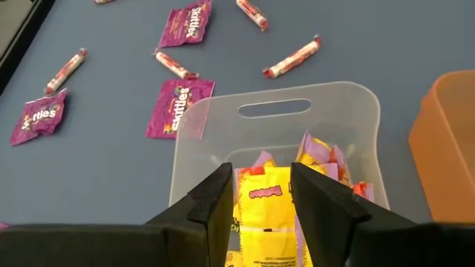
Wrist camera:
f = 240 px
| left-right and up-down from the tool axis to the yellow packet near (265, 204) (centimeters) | 0.9 to the right and 5.2 down |
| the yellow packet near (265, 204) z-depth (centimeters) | 17.6 |
